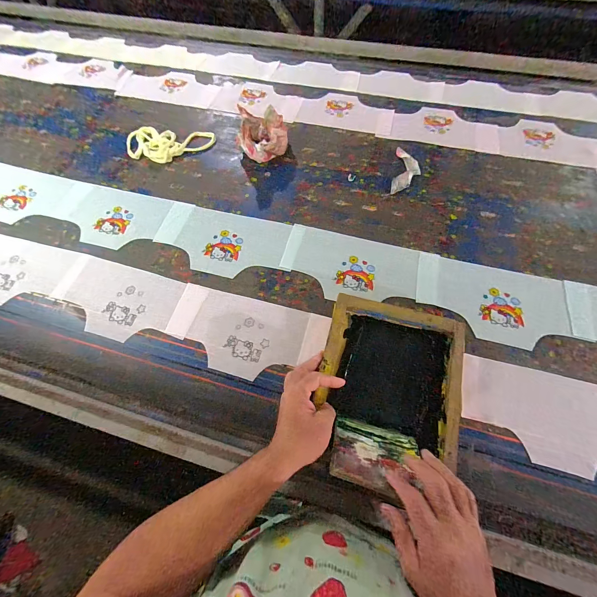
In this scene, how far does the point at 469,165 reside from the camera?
2.381 ft

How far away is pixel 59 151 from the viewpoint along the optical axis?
770mm

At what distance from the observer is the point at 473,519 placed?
0.34 meters

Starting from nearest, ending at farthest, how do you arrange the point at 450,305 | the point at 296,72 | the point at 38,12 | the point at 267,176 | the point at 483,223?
the point at 450,305, the point at 483,223, the point at 267,176, the point at 296,72, the point at 38,12

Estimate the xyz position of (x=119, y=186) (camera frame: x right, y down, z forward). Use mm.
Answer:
(-444, -278, 712)

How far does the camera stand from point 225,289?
0.59 m

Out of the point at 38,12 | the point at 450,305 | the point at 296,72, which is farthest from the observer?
the point at 38,12

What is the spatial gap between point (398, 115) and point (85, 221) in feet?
2.86

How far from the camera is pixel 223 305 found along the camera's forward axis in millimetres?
569

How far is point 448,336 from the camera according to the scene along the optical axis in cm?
48.6

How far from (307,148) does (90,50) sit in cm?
90.2

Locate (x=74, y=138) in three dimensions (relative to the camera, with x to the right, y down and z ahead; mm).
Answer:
(-620, -442, 790)

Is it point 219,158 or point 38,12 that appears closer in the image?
point 219,158

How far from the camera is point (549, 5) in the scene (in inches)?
48.12

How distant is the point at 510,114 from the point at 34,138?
1341 millimetres

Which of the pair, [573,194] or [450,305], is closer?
[450,305]

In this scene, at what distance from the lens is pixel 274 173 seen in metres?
0.73

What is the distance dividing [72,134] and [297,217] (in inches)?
27.32

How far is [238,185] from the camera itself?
714 millimetres

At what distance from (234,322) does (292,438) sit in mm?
247

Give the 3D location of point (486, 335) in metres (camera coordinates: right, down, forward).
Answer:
(0.352, 0.070, 0.535)

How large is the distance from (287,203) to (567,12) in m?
1.61

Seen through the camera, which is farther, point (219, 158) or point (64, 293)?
point (219, 158)
